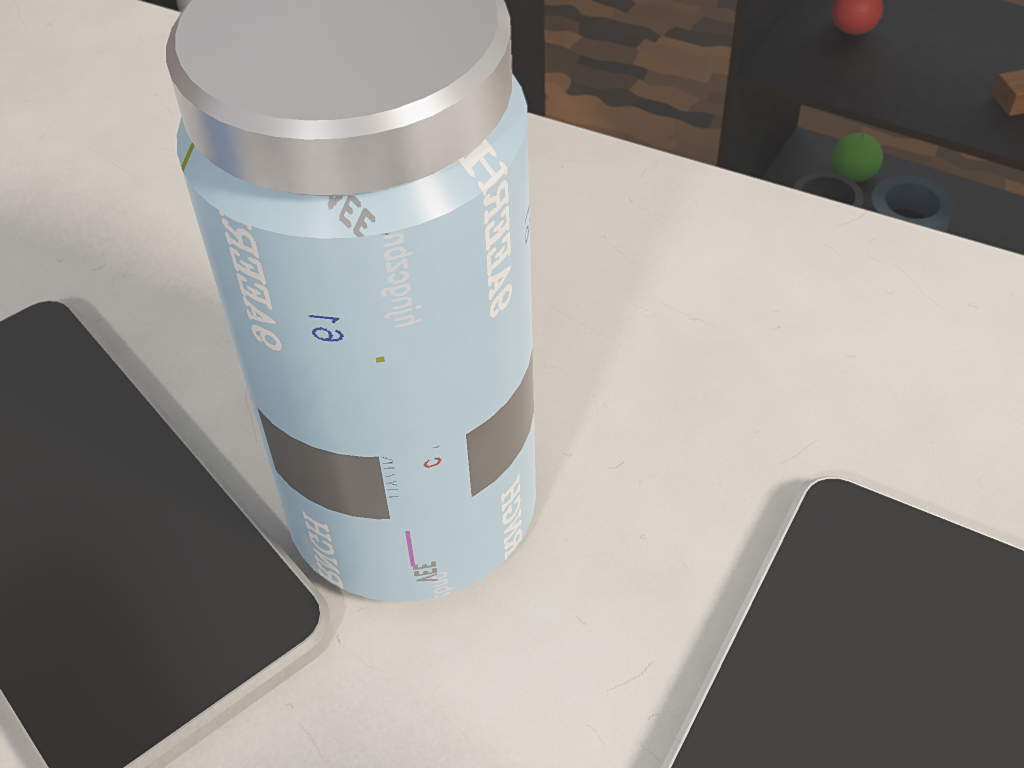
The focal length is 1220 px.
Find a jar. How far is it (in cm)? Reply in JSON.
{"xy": [372, 271], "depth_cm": 20.3}
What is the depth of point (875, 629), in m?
0.273
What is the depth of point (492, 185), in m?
0.205
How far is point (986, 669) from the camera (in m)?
0.266
